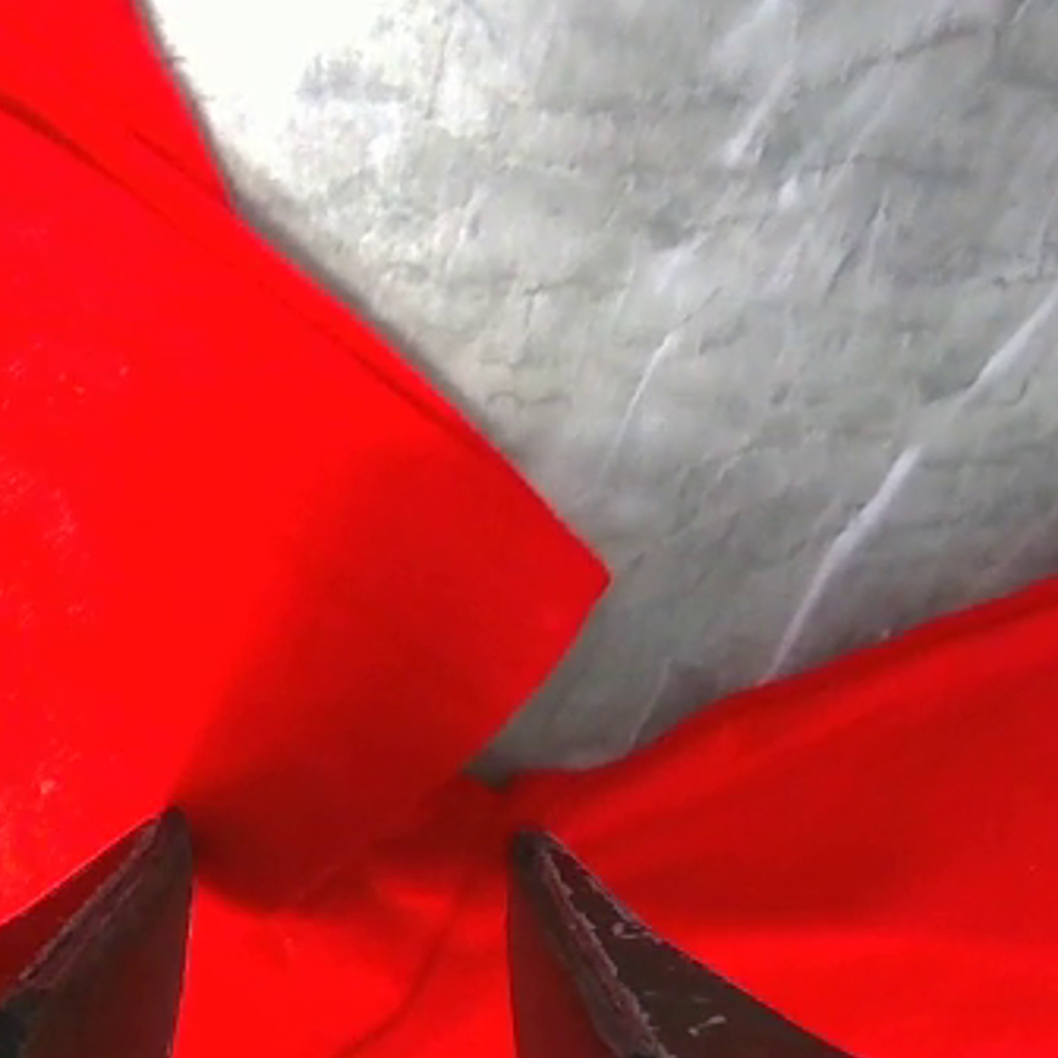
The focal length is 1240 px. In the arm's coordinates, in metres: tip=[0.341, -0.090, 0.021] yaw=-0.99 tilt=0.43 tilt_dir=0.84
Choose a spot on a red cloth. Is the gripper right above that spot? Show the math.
Red cloth: at (102, 533)
Where the gripper would land: (356, 818)
Error right in the image ≈ -0.030 m
Error up in the image ≈ 0.036 m
Image right, in the arm's axes = (cos(yaw), sin(yaw)) = (cos(-0.99), sin(-0.99)) = (0.549, -0.836)
Image up, in the arm's axes = (-sin(yaw), cos(yaw)) = (0.836, 0.549)
Move = error right × image right + error up × image up = -0.030 × (0.549, -0.836) + 0.036 × (0.836, 0.549) = (0.014, 0.045) m
New position = tip + move = (0.341, -0.090) + (0.014, 0.045) = (0.355, -0.045) m
Distance to move = √(0.014² + 0.045²) = 0.047 m
Lined up (within 0.02 m)? 0.047 ≥ 0.02, so no
